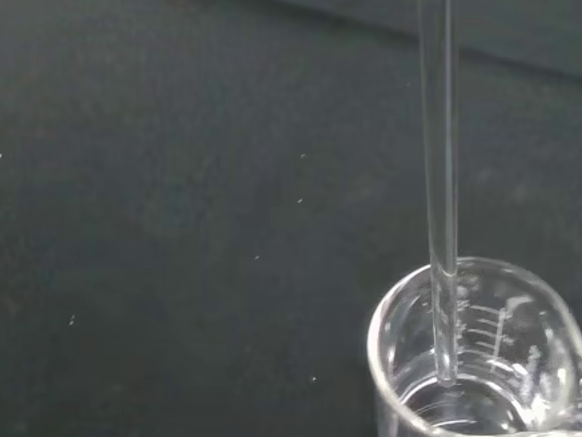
### How far into the scene is pixel [276, 197], counting from the camera? (Unit: cm) Digits only.
43.8

### In this picture, how far from the camera is the rod at [438, 125]? (Unit: cm) Digits only.
46.0

### Estimate how far the rod at [438, 125] lies from pixel [153, 344] in the physical scene. (Unit: cm) Digits only.
19.9

### I'm checking: pixel [422, 104] further than 100 cm from the camera?
No.

